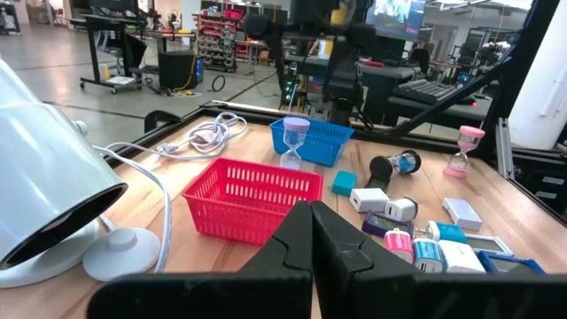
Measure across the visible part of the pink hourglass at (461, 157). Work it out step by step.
Actual size ~ 10.4 cm
Endpoints: (454, 176), (473, 127)
Size in the image = sqrt((473 - 454)**2 + (176 - 127)**2) = 53 px
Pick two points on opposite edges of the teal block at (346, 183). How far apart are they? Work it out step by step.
Actual size ~ 3.6 cm
Endpoints: (333, 180), (355, 186)
Size in the image = sqrt((355 - 333)**2 + (186 - 180)**2) = 23 px
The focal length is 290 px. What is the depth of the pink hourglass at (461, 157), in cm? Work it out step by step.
Distance = focal length * actual size / size in the image = 290 * 10.4 / 53 = 56.9 cm
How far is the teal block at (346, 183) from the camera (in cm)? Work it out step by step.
Distance = focal length * actual size / size in the image = 290 * 3.6 / 23 = 45.4 cm
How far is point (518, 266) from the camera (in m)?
0.332
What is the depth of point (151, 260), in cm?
28.2
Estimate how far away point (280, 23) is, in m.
0.414
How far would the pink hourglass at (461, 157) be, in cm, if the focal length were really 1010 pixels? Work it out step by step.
Distance = focal length * actual size / size in the image = 1010 * 10.4 / 53 = 198.2 cm
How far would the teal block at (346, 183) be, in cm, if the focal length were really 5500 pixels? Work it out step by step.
Distance = focal length * actual size / size in the image = 5500 * 3.6 / 23 = 860.9 cm
